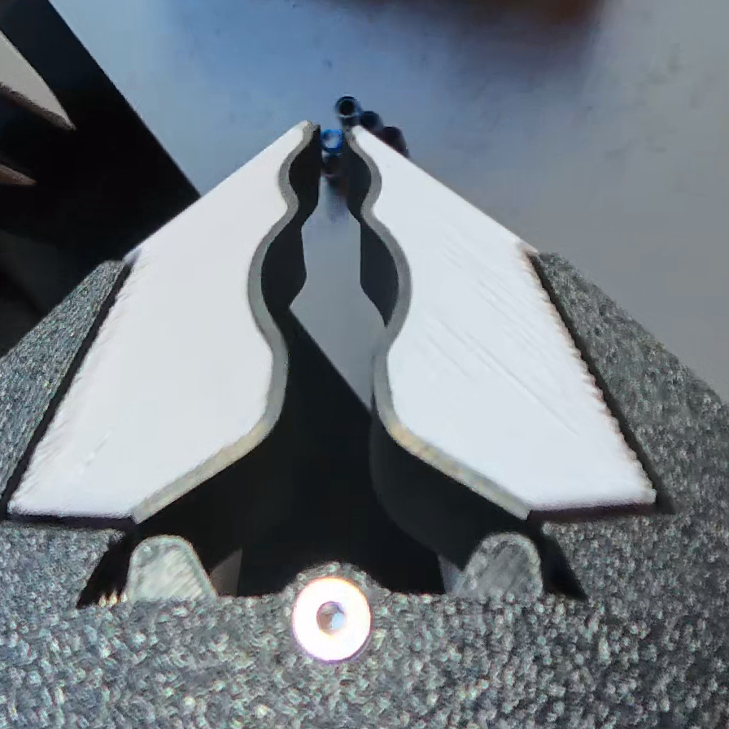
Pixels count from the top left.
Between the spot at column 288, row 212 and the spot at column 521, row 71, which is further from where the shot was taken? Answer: The spot at column 521, row 71 is further.
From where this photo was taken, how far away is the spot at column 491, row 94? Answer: The depth is 0.173 m.
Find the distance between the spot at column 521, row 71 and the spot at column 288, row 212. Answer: Roughly 0.107 m.
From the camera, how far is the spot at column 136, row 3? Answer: About 0.197 m from the camera.
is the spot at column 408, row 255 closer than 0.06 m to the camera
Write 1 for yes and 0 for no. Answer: 0
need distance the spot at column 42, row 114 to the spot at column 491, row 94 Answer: Approximately 0.141 m.
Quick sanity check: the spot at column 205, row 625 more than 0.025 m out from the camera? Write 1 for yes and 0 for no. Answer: 1
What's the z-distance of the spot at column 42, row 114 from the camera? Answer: It's 0.192 m away.
